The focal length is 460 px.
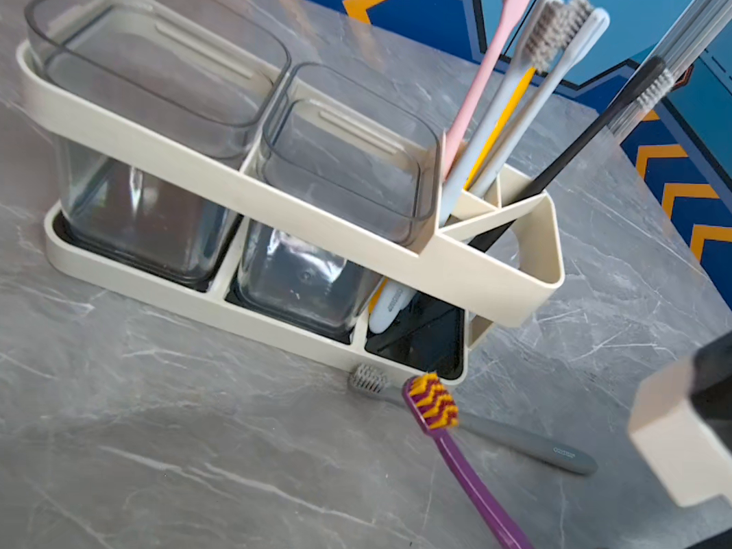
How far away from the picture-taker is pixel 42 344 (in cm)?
23.1

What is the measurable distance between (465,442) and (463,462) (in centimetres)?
8.9

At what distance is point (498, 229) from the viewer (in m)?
0.227

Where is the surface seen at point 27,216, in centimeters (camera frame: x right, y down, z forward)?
(-16.3, -2.5, 26.6)

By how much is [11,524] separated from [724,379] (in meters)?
0.243

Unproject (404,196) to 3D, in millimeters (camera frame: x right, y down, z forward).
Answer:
(20, -35, 229)

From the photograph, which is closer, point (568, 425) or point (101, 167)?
point (101, 167)

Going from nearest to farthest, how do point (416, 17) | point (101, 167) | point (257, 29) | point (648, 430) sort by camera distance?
1. point (648, 430)
2. point (101, 167)
3. point (257, 29)
4. point (416, 17)

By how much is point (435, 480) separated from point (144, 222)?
19.1 centimetres

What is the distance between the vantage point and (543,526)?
25.7 cm

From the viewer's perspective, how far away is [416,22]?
1.920 feet

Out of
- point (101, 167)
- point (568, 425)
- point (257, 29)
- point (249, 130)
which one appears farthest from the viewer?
point (257, 29)

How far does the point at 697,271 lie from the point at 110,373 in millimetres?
640

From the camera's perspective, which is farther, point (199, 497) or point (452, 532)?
point (452, 532)

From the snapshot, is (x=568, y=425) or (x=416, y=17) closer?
(x=568, y=425)

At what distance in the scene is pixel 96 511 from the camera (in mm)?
199

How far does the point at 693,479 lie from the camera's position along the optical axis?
0.107 metres

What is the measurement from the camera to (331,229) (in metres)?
0.202

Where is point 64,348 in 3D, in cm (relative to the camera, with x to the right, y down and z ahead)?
(-13.1, 3.3, 23.3)

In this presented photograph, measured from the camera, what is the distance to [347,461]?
0.241 metres

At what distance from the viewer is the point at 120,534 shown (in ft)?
0.644

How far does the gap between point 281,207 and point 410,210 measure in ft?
0.200

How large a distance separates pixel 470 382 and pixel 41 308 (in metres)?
0.230
